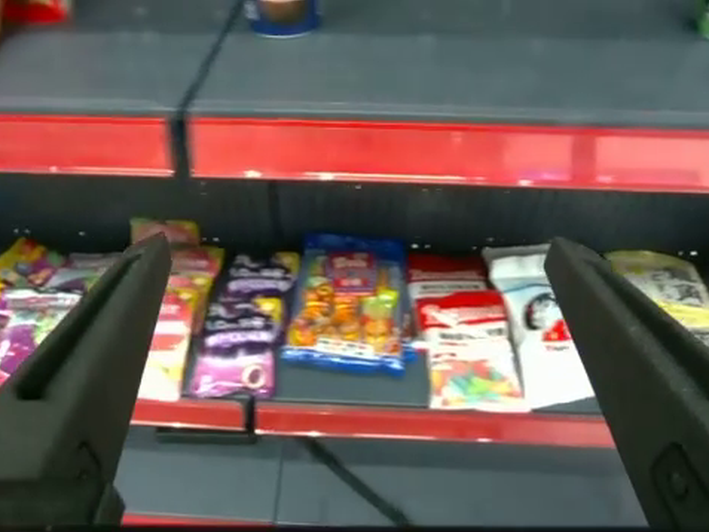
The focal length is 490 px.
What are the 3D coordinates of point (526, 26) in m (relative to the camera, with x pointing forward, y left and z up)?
(0.446, -0.153, 0.214)

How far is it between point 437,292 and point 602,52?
385mm

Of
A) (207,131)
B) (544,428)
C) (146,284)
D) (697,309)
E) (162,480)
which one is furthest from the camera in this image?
(162,480)

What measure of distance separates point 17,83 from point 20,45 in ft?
0.27

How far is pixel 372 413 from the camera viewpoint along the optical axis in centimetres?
61.6

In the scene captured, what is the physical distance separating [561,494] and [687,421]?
3.326ft

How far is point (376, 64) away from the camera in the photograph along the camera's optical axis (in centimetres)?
38.1

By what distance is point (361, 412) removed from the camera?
24.23 inches

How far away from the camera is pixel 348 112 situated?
324mm

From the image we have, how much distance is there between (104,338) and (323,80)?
12.29 inches

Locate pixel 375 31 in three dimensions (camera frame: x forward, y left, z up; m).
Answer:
(0.432, -0.018, 0.206)

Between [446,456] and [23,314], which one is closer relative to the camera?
[23,314]

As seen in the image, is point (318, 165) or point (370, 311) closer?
point (318, 165)

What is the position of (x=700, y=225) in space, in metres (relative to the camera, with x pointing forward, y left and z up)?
(0.778, -0.531, 0.062)

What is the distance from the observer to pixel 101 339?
0.285 feet

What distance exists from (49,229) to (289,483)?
0.63 m

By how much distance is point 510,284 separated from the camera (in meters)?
0.70

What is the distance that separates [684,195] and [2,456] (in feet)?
2.86

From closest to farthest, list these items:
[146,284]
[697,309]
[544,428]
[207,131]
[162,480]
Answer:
[146,284] < [207,131] < [544,428] < [697,309] < [162,480]

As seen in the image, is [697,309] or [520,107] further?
[697,309]

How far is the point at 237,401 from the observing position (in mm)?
608

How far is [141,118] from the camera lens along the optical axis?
0.33m

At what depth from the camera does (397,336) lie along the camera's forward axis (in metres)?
0.66
